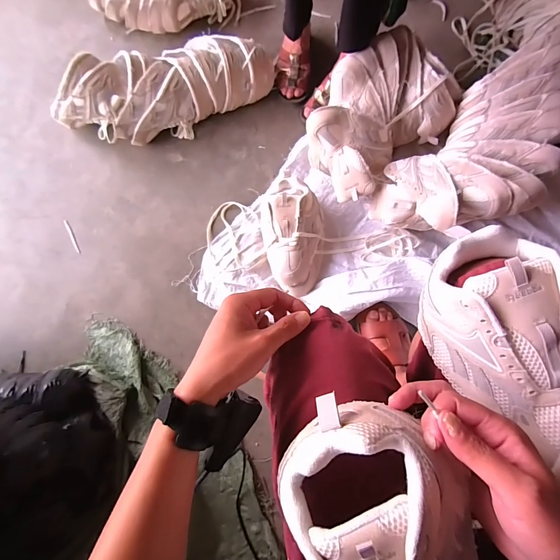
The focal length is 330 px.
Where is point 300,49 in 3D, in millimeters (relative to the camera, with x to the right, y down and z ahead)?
(51, -570, 821)

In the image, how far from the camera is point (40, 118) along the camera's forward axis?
0.949 m

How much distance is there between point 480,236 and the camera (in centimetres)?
33.6

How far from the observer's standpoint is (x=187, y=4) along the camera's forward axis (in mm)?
849

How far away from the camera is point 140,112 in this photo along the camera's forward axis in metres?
0.811

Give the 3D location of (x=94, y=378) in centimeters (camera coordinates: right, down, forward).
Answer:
(-44.4, 23.6, 79.6)

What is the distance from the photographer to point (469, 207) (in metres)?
0.656

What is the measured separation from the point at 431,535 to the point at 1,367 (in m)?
1.035

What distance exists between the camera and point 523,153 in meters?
0.654

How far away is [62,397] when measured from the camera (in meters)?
0.728

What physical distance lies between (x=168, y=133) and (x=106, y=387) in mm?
672

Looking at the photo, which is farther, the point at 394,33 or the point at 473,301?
the point at 394,33

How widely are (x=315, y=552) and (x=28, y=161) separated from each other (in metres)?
1.145

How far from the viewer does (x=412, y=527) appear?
207 mm

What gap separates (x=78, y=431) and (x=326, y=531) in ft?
2.387

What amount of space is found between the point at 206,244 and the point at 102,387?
0.424 meters

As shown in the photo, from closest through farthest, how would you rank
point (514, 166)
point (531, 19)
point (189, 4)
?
point (514, 166) → point (531, 19) → point (189, 4)

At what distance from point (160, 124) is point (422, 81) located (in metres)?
0.621

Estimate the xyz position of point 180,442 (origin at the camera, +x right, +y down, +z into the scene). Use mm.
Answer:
(-79, 129, 264)

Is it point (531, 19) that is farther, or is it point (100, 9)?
point (100, 9)

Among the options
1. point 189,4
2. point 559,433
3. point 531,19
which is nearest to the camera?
point 559,433

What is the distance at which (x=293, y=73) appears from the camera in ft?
2.775

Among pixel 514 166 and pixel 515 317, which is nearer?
pixel 515 317
